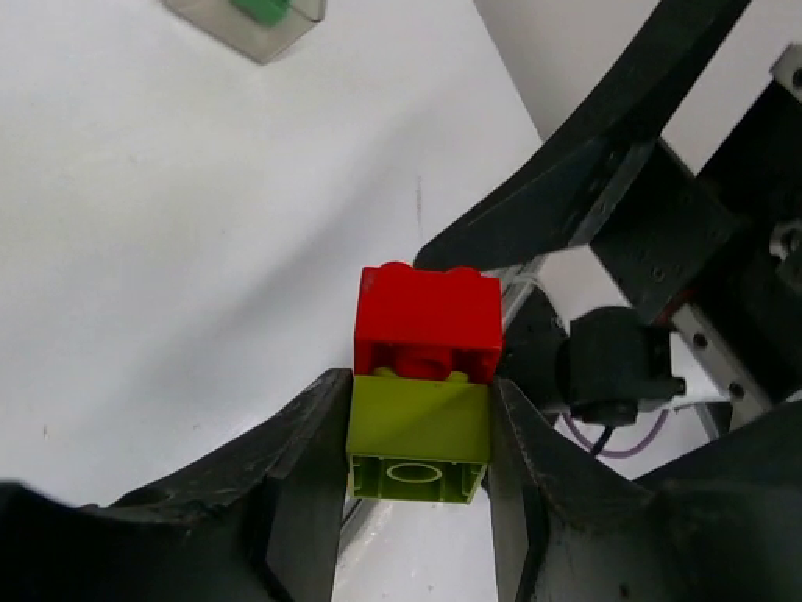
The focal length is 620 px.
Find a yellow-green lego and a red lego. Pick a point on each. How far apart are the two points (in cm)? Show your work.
Yellow-green lego: at (420, 435), depth ~ 13.3 cm
Red lego: at (428, 323), depth ~ 13.4 cm
Offset across the image ~ 2.4 cm
Depth offset = 13.4 - 13.3 = 0.1 cm
Distance = sqrt(offset across the image**2 + depth offset**2) = sqrt(2.4**2 + 0.1**2) = 2.4 cm
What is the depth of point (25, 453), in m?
0.28
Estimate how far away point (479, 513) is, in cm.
49.6
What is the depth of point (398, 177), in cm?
49.5
